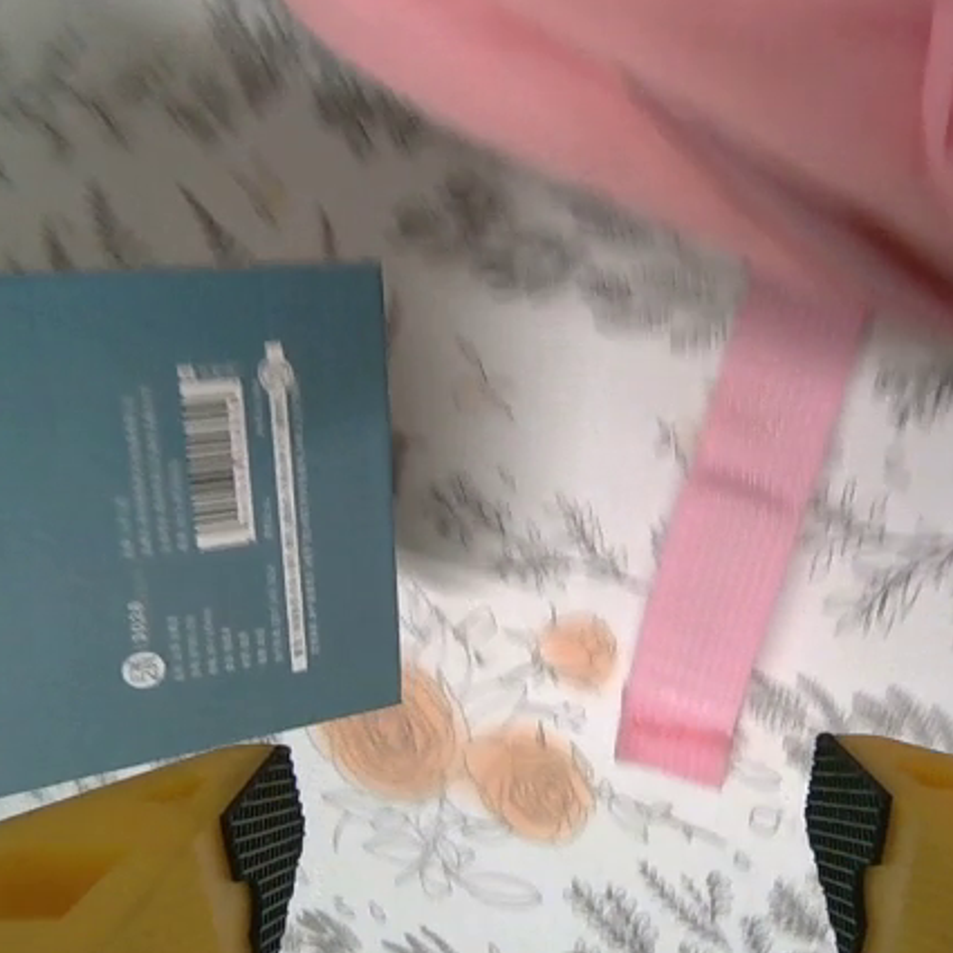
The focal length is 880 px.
Prompt: What horizontal direction, left or right, takes the bag at (x=947, y=117) to the book in this picture? Answer in JSON.
Response: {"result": "left"}

Prompt: In the image, to move the book to the bag at (x=947, y=117), is the direction down or up? Answer in JSON.
Response: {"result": "up"}

Prompt: If the gripper moves 13 centimetres straight forward, do its fingertips undershoot the position level with the book? Answer in JSON.
Response: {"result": false}

